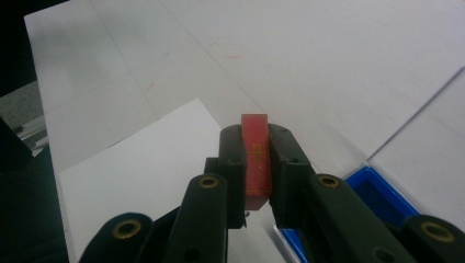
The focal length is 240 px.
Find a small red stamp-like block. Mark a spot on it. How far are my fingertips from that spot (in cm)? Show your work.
Where the fingertips would meet: pixel (250, 145), depth ≈ 11.2 cm
Small red stamp-like block: pixel (253, 122), depth ≈ 10.5 cm
Forward = object depth − fingertip depth = 10.5 − 11.2 = -0.7 cm
Right of the fingertips ≈ 0.1 cm
Down from the fingertips ≈ -1.0 cm
Total distance = √(forward² + right² + down²) = √((-0.7)² + 0.1² + (-1.0)²) = 1.2 cm
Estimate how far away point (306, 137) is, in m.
0.212
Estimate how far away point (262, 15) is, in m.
0.325
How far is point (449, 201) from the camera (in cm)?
17.0
